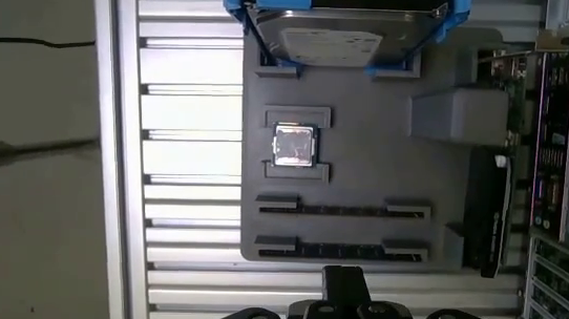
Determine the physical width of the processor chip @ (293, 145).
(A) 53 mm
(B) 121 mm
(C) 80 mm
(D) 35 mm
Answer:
D
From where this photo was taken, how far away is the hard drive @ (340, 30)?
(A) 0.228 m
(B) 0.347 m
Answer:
A
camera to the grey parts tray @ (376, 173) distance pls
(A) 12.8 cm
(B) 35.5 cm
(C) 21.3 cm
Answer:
B
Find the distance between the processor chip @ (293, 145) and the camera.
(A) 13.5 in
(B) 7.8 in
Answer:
A
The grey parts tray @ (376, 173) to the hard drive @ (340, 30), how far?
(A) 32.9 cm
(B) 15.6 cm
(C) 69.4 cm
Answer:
B
